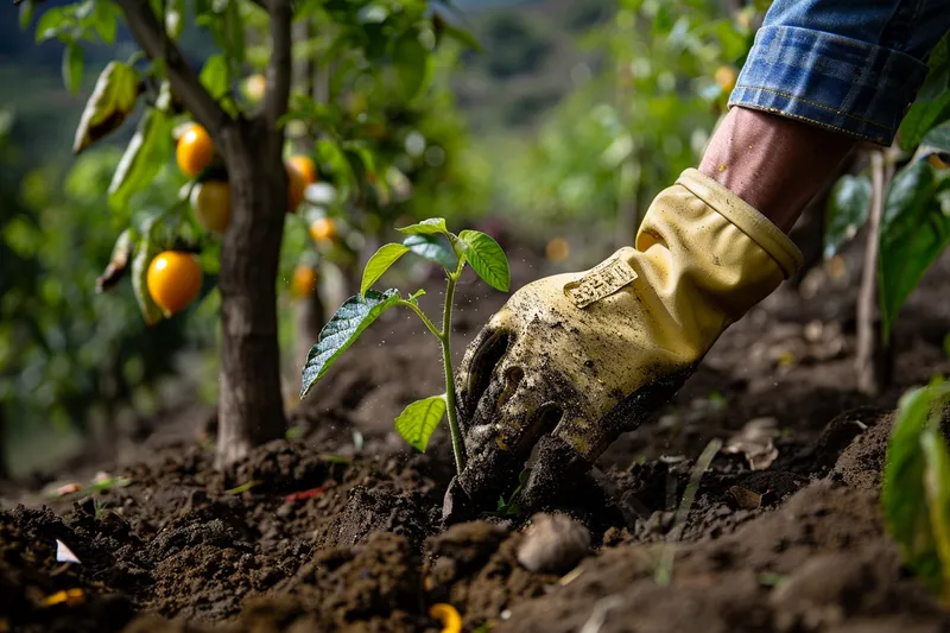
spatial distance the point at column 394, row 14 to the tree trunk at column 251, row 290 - 24.5 cm
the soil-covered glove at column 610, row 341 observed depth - 70.0 cm
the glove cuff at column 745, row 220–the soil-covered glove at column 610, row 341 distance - 10.3 cm
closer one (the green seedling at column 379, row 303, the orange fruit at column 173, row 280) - the green seedling
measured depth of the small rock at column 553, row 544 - 59.4 cm
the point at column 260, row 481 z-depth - 83.2 cm
